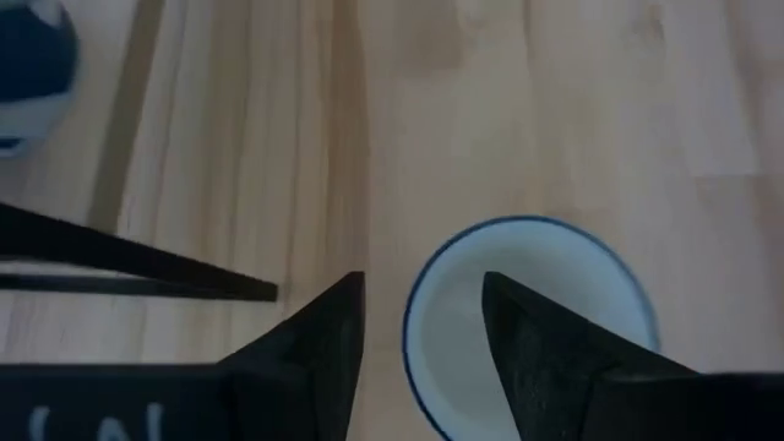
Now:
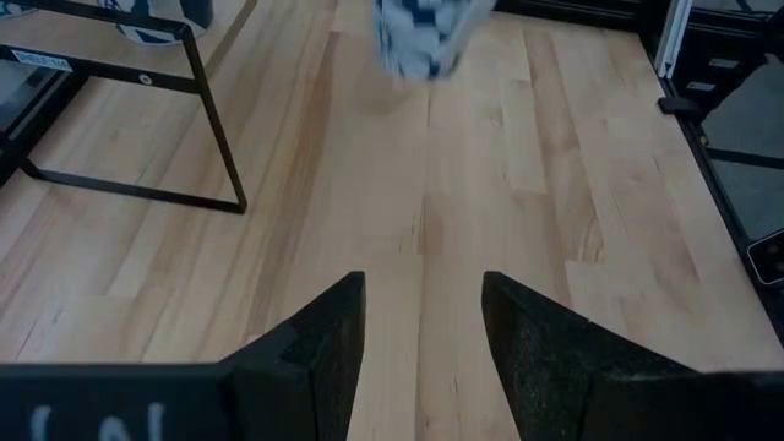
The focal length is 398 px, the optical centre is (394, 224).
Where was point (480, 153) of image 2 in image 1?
[630, 111]
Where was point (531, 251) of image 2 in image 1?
[740, 295]
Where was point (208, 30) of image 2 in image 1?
[73, 88]
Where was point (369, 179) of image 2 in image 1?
[451, 201]
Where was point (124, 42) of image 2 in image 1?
out of view
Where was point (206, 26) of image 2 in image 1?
[66, 82]
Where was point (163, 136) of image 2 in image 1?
[133, 182]
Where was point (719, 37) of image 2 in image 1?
out of view
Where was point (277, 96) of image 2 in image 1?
[278, 67]
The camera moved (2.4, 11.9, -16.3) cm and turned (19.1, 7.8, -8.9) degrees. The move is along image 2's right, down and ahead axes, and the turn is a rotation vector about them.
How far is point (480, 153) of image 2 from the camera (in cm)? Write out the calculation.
Match in image 1: (630, 111)
Lens distortion: small
Corrected for the turn = (630, 111) rotated by (-19.1, -7.8, 8.9) degrees = (561, 279)
Disparity in y = 279 - 153 = 126 px
Pixels from centre = 279 - 224 = 55 px
Depth = (focal length · move down - pixels from centre · move ahead) / disparity = (398 · 11.9 - 55 · (-16.3)) / 126 = (4736.2 - (-896.5)) / 126 = 5632.7 / 126 = 44.7 cm
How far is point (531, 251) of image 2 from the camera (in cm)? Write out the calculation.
Match in image 1: (740, 295)
Lens distortion: small
Corrected for the turn = (740, 295) rotated by (-19.1, -7.8, 8.9) degrees = (669, 484)
Disparity in y = 484 - 251 = 233 px
Pixels from centre = 484 - 224 = 260 px
Depth = (focal length · move down - pixels from centre · move ahead) / disparity = (398 · 11.9 - 260 · (-16.3)) / 233 = (4736.2 - (-4238)) / 233 = 8974.2 / 233 = 38.5 cm
